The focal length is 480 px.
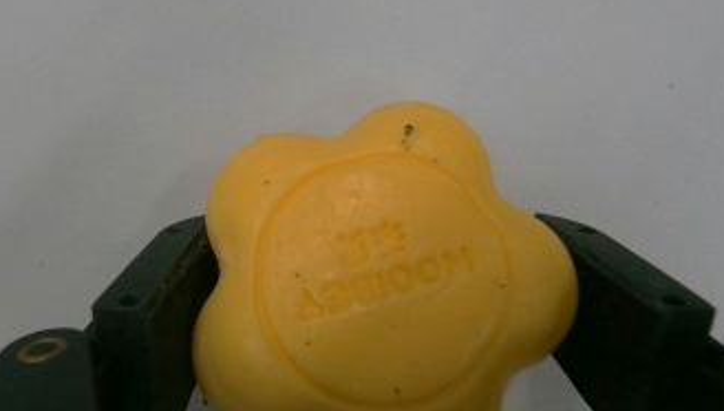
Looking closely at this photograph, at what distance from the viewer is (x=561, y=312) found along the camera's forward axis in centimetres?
7.2

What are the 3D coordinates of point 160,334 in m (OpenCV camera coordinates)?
(-0.028, 0.018, 0.064)

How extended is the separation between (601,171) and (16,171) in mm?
139

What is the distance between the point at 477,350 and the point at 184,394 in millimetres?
45

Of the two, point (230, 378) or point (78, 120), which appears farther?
point (78, 120)

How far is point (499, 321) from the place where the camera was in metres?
0.07

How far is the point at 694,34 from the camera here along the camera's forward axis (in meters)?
0.13

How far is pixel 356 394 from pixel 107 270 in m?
0.07

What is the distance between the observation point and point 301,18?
0.12 meters

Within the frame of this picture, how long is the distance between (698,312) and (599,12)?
0.09 m

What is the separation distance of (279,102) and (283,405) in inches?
3.03

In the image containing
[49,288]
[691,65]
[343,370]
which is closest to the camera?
[343,370]

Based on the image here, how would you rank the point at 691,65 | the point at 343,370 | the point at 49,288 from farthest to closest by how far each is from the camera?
1. the point at 691,65
2. the point at 49,288
3. the point at 343,370

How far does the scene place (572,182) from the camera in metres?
0.12

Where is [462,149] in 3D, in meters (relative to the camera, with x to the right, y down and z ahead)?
(0.014, -0.008, 0.071)

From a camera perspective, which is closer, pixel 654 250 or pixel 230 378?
pixel 230 378

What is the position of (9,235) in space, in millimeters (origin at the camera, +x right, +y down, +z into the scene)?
(-81, 7, 103)

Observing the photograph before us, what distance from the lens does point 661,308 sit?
6.7cm

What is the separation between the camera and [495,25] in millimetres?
127

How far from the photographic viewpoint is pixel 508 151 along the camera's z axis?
0.387 ft

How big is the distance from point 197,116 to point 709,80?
0.418 feet

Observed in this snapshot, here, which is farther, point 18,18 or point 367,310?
point 18,18

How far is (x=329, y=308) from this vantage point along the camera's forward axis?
62 millimetres
